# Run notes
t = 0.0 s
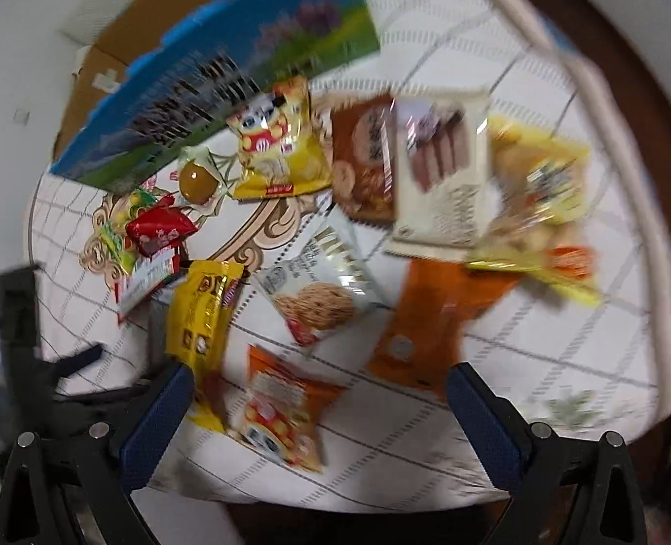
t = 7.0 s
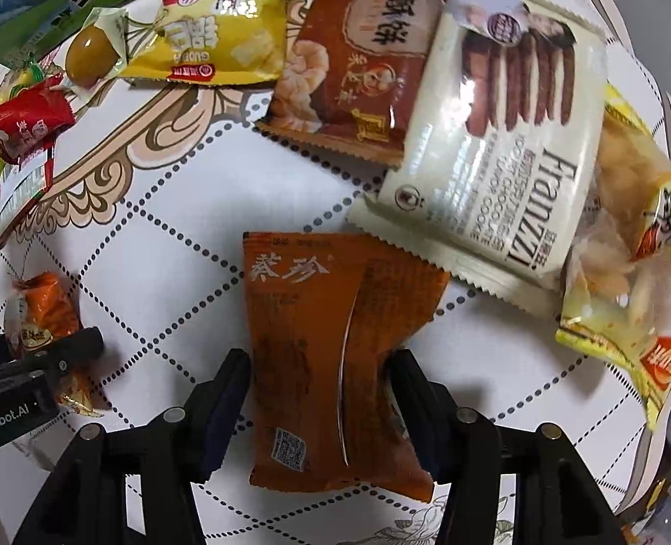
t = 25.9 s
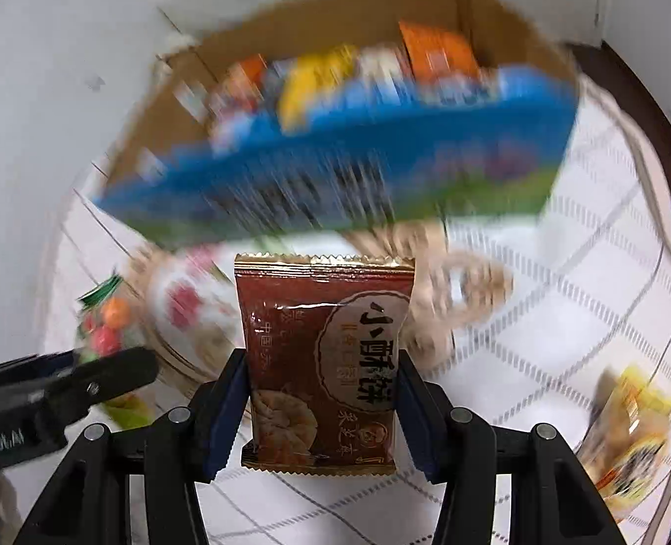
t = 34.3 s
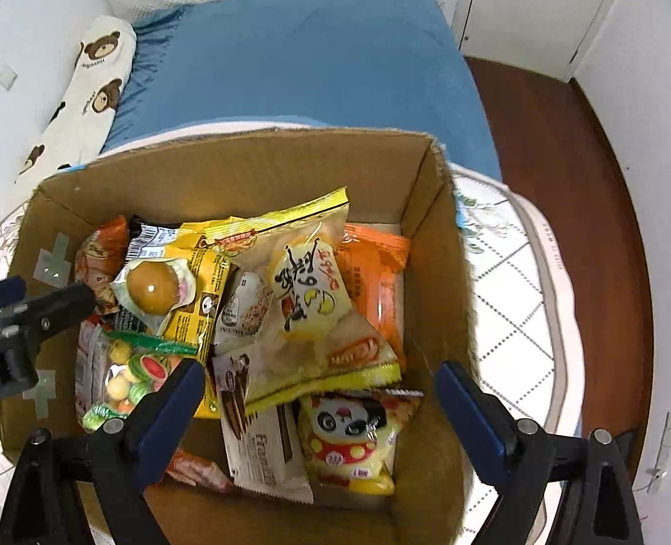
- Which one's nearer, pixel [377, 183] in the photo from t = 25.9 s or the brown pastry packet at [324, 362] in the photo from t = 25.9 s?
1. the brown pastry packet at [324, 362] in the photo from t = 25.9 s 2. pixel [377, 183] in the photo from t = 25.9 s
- 1
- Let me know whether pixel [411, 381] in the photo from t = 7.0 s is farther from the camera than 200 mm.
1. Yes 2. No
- 2
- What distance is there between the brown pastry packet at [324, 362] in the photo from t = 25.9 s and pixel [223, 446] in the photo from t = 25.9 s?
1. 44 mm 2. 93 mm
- 1
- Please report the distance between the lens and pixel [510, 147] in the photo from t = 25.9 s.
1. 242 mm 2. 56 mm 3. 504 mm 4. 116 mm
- 4
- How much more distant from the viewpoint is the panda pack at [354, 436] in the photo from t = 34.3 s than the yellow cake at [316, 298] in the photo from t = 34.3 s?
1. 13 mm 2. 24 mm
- 2
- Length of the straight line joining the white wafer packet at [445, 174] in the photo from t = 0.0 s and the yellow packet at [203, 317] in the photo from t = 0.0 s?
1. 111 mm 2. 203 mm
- 2
